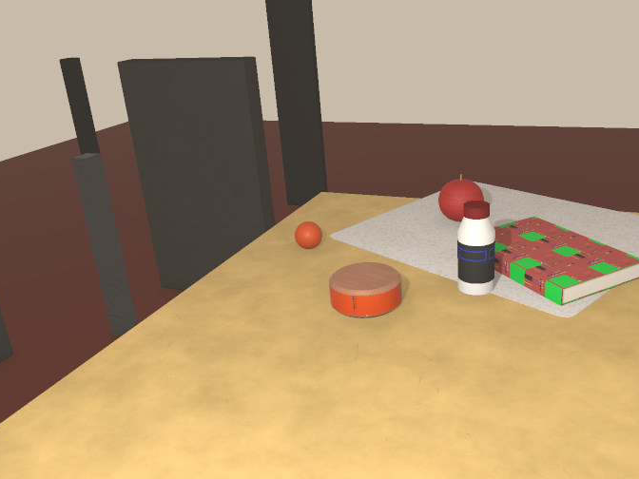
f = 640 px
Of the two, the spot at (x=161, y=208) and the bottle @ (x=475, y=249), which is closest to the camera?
bottle @ (x=475, y=249)
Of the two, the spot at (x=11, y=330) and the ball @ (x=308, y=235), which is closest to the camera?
ball @ (x=308, y=235)
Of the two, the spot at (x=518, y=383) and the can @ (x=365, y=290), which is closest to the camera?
spot at (x=518, y=383)
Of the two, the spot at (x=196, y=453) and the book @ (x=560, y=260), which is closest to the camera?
spot at (x=196, y=453)
